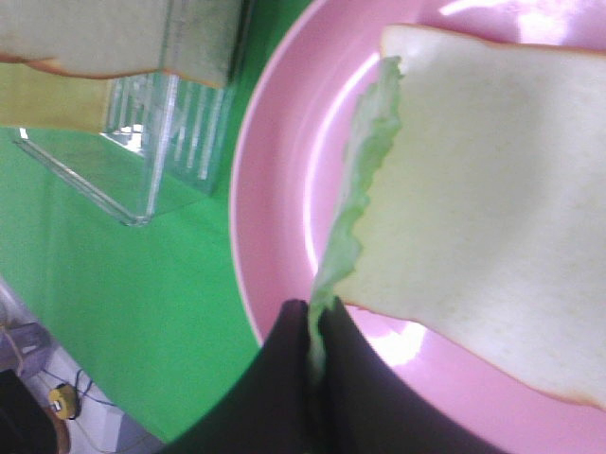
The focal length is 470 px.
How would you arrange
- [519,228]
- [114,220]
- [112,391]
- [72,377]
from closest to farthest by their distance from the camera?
1. [519,228]
2. [114,220]
3. [112,391]
4. [72,377]

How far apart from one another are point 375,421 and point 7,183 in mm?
446

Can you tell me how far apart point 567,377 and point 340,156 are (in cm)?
11.2

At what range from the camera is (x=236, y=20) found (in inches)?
8.69

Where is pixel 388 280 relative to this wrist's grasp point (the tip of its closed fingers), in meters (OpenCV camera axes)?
(0.031, -0.006, 0.052)

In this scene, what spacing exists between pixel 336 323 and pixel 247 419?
3.5cm

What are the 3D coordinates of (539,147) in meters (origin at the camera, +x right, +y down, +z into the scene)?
(0.067, -0.018, 0.136)

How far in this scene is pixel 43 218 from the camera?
0.389m

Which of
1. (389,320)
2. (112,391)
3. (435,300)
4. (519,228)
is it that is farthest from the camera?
(112,391)

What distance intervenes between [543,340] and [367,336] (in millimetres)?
78

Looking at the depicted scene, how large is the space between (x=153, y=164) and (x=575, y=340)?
17.5cm

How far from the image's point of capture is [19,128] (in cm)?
28.2

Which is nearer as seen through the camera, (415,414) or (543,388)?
(415,414)

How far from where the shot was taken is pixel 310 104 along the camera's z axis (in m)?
0.201

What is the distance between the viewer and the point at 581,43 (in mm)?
142

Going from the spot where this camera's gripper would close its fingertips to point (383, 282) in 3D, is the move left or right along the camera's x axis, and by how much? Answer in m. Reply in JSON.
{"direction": "right", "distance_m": 0.029}

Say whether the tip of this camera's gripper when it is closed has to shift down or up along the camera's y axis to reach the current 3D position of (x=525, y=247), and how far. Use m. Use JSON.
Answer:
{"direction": "up", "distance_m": 0.020}

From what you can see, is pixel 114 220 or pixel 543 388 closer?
pixel 543 388

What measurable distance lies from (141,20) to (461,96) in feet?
0.394

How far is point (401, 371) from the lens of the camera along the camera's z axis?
7.85 inches

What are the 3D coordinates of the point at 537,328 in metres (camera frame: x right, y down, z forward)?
(0.070, 0.036, 0.144)

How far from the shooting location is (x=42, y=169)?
0.376m

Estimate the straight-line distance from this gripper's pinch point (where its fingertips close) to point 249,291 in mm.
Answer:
95

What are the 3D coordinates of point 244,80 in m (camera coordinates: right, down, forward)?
(-0.029, -0.064, 0.236)

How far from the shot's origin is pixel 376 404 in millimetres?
73

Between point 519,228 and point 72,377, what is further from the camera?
point 72,377

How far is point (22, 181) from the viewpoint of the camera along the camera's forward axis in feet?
1.314
